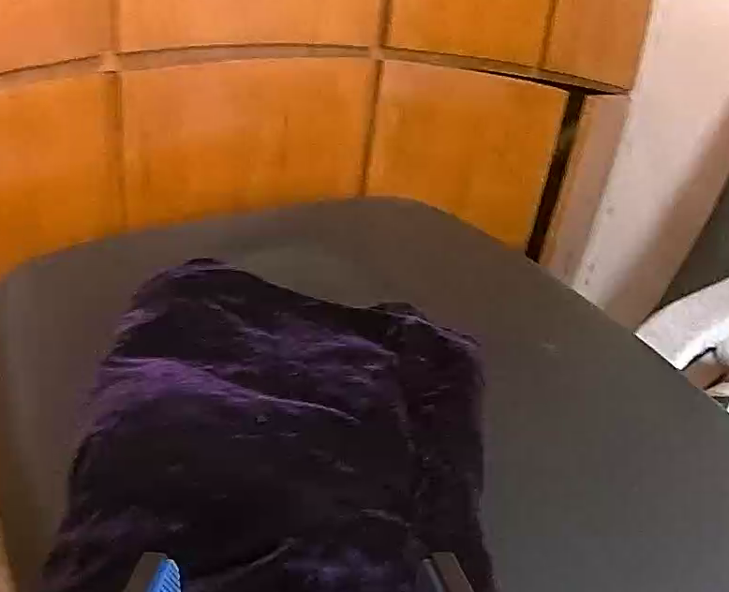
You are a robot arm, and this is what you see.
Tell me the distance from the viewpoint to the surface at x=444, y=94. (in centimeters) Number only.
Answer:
85.2
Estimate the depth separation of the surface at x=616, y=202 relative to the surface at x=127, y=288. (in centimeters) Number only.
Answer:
81.4
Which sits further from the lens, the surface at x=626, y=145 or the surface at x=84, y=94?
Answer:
surface at x=626, y=145
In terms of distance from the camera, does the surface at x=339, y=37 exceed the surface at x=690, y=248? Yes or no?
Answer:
No
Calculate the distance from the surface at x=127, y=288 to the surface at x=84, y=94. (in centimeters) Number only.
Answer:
25.3
